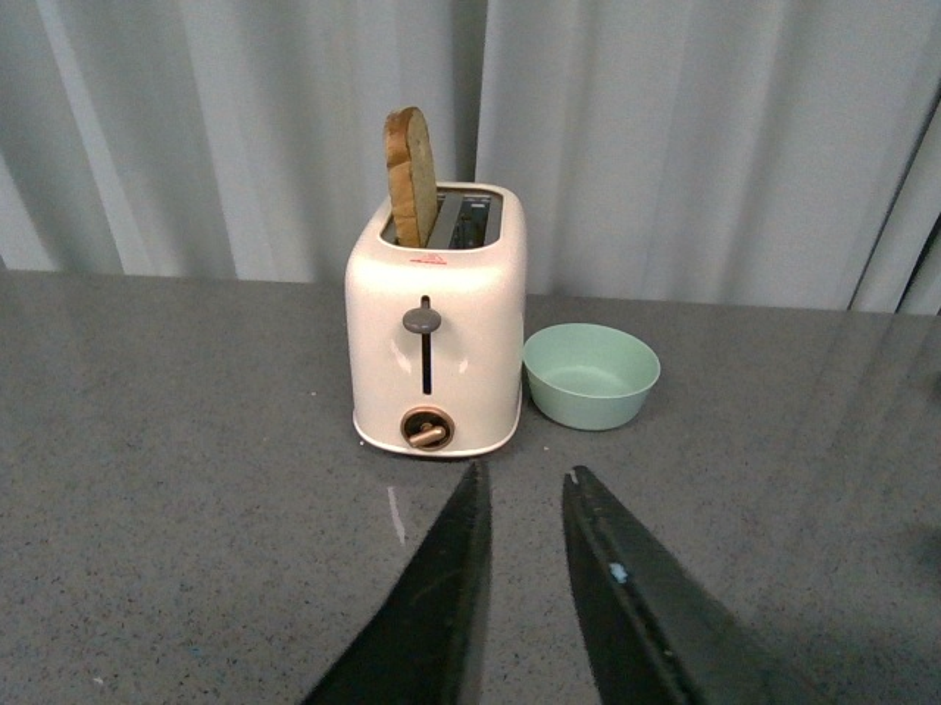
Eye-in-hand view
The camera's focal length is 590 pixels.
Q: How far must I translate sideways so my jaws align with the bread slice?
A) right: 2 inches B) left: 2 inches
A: B) left: 2 inches
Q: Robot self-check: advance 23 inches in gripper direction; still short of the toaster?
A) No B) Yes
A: A) No
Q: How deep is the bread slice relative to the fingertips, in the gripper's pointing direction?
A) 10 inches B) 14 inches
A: B) 14 inches
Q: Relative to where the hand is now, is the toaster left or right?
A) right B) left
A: B) left
